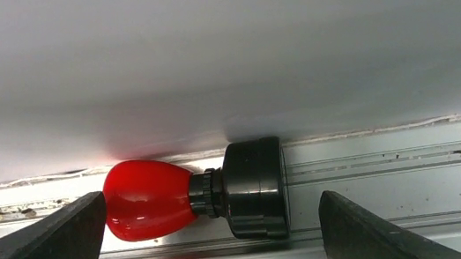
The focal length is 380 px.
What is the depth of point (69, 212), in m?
0.12
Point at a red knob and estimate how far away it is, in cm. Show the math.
Position in the image: (146, 185)
Edge pixels: (145, 161), (153, 238)
Apparent span = sqrt((153 - 145)^2 + (238 - 161)^2) = 77 px
Real span ≈ 3.2 cm
Depth = focal length * real span / apparent span = 380 * 3.2 / 77 = 15.8 cm
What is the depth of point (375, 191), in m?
0.16
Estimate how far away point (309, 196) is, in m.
0.17
